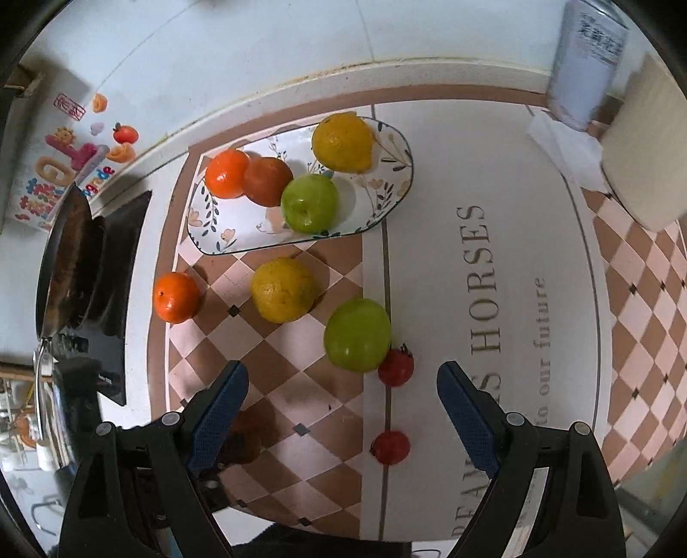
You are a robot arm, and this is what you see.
Teleop here, how wide is the green apple located at (359, 328) so I can set the jaws?
(a) 18 centimetres
(b) 10 centimetres
(c) 5 centimetres
Answer: (c) 5 centimetres
Out of the green apple located at (359, 328) and the floral oval plate located at (220, 225), which is closer in?
(a) the green apple
(b) the floral oval plate
Answer: (a) the green apple
